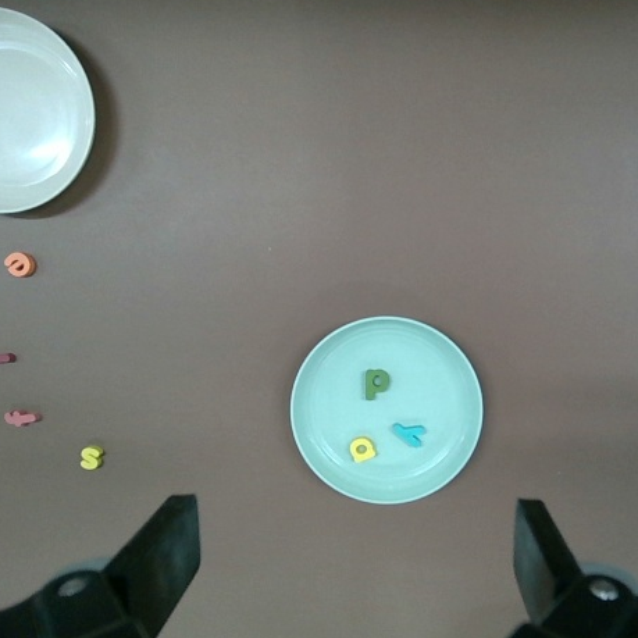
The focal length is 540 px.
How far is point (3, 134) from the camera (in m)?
0.559
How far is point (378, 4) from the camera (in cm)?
54.2
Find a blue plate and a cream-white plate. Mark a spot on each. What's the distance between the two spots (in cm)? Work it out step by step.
Blue plate: at (385, 388), depth ≈ 57.1 cm
Cream-white plate: at (21, 97), depth ≈ 55.5 cm
Gap in the image plane ≈ 48.6 cm
Depth gap = 57.1 - 55.5 = 1.6 cm
Straight-line distance = √(gap in the image plane² + depth gap²) = √(48.6² + 1.6²) = 48.6 cm
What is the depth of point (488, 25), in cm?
54.2
